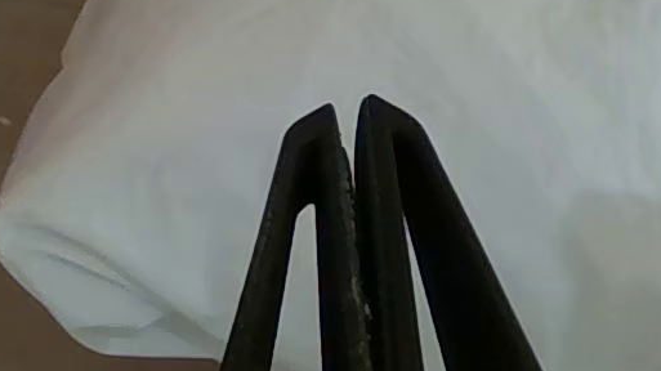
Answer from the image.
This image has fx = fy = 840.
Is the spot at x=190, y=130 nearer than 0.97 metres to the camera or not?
yes
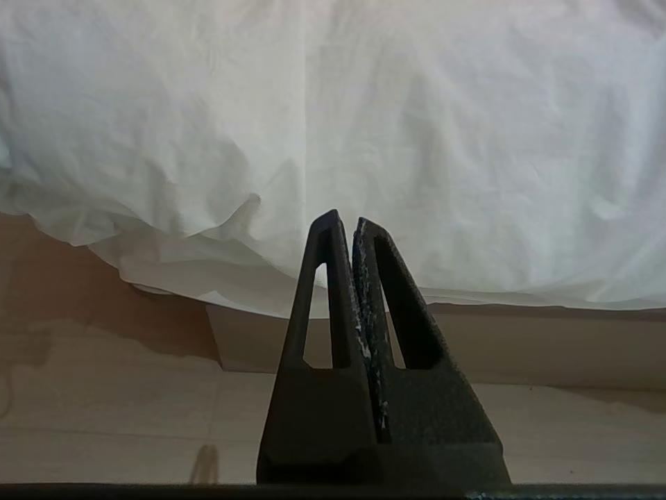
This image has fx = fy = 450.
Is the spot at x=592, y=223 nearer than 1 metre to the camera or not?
yes
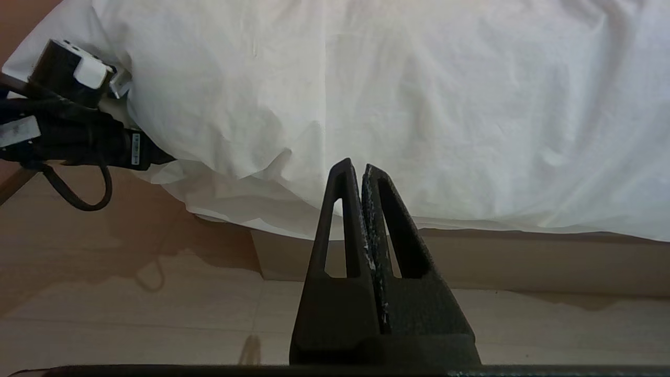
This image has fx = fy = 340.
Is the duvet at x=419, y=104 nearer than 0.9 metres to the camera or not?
yes
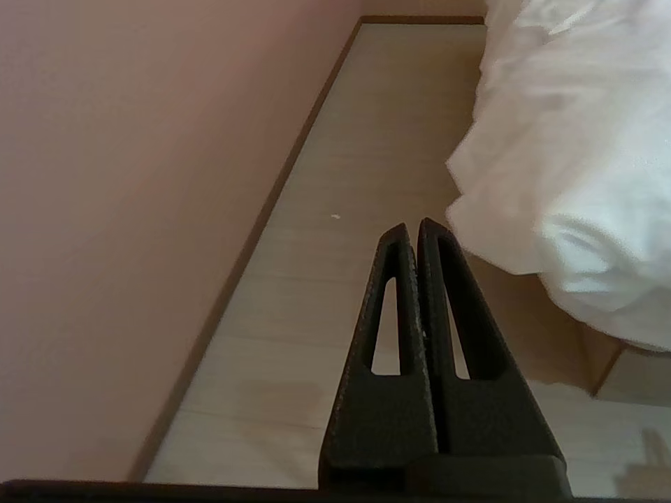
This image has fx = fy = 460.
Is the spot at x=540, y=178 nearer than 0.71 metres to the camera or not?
yes
